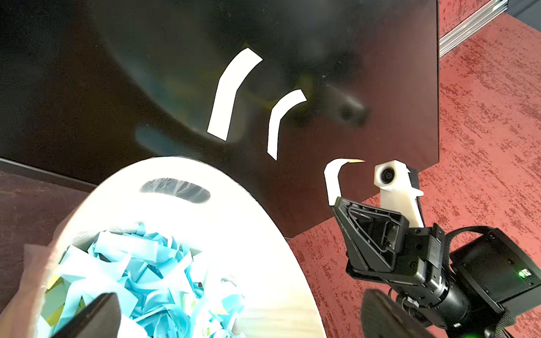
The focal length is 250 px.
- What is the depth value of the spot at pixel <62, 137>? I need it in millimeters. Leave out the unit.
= 194
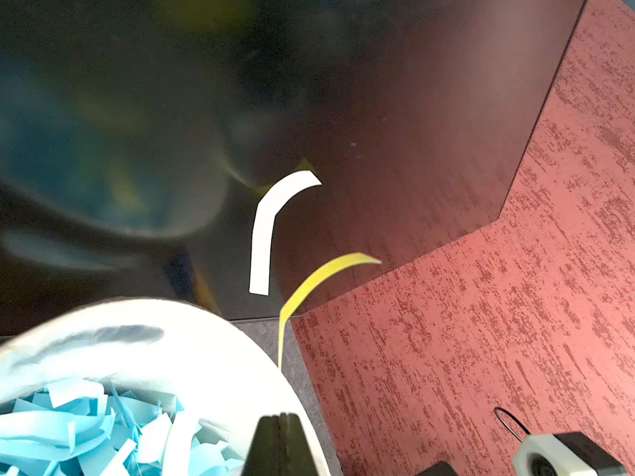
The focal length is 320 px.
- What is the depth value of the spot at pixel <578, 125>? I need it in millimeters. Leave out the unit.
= 726
